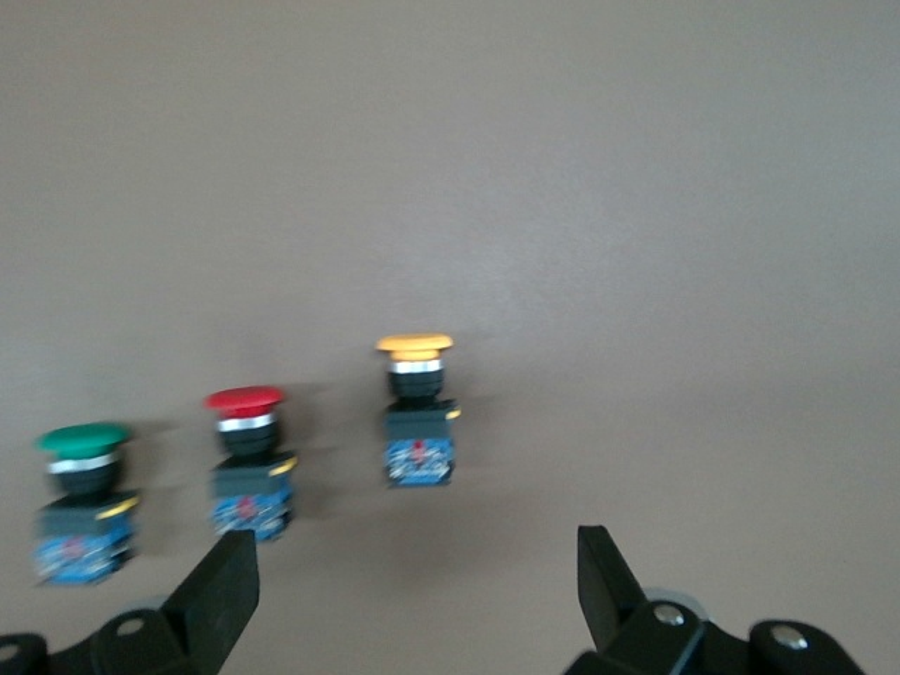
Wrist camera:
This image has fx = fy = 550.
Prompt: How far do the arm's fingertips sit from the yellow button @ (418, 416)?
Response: Roughly 126 millimeters.

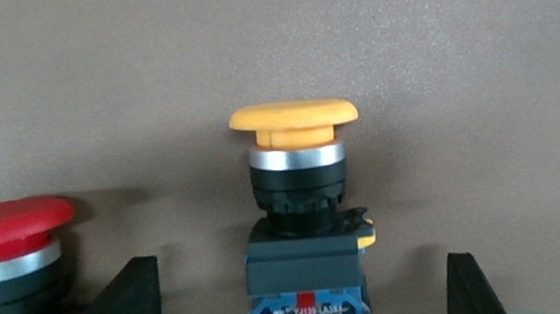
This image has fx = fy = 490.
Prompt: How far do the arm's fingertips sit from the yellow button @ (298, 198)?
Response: Roughly 29 millimeters.

